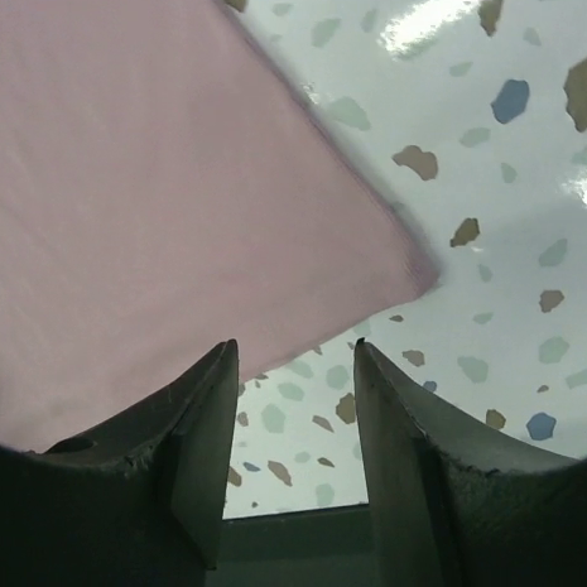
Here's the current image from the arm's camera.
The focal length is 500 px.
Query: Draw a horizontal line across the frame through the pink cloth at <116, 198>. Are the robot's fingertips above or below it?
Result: Below
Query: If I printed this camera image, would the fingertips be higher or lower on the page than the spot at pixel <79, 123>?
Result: Lower
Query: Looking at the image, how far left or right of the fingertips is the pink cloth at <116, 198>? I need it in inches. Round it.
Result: Left by 4 in
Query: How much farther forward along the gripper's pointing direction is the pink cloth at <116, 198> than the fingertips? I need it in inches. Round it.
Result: 5 in
